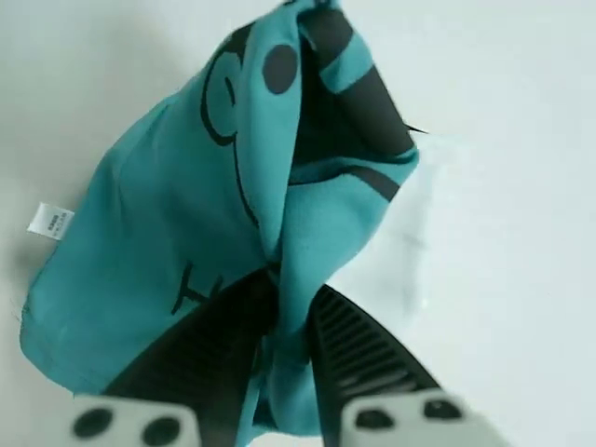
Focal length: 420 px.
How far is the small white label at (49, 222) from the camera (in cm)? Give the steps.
True size ≈ 1.7 cm
Endpoints: (46, 236), (55, 206)
Size in the image = √((55 - 46)² + (236 - 206)²) = 31 px
Depth = focal length · true size / size in the image = 420 · 1.7 / 31 = 23.0 cm
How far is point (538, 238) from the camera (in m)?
0.299
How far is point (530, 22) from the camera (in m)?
0.294
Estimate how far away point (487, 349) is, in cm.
29.0
